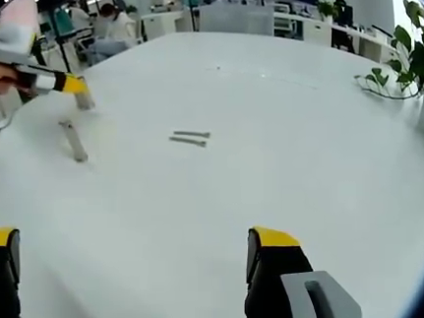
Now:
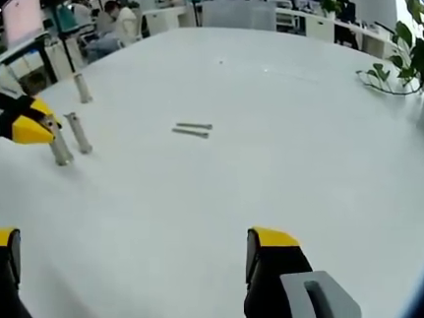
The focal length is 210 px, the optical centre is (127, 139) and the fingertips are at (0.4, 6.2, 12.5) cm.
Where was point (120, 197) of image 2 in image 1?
[117, 205]
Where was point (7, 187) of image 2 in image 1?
[1, 192]
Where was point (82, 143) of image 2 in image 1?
[77, 151]
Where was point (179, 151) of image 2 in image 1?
[177, 158]
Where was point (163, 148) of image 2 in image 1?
[161, 155]
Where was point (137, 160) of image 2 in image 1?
[134, 169]
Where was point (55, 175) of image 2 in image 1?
[51, 179]
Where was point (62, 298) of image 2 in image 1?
[61, 300]
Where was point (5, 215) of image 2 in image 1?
[0, 217]
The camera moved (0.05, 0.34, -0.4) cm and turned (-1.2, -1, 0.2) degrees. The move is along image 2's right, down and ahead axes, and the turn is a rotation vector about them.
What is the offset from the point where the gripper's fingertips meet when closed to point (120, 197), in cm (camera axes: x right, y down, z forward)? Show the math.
In image 1: (117, 205)
Lens distortion: small
With the camera's turn undone = (117, 205) rotated by (1.2, 1, -0.2) degrees = (121, 200)
Shift in y = 200 - 197 = 3 px, too small to triangulate
Estimated depth: about 22.2 cm
Right of the camera: about -0.7 cm
Down from the camera: about 6.3 cm
Offset = (right, down, depth) - fingertips = (-0.7, 6.3, 22.2) - (0.4, 6.2, 12.5) = (-1.1, 0.1, 9.7) cm
Between the fingers? no
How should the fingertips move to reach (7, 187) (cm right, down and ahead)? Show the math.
In image 1: (1, 192)
Lens distortion: too large to triangulate
Estimated depth: about 28.2 cm
Right of the camera: about -18.6 cm
Down from the camera: about 7.4 cm
Offset = (right, down, depth) - fingertips = (-18.6, 7.4, 28.2) - (0.4, 6.2, 12.5) = (-19.0, 1.2, 15.7) cm
Between the fingers? no
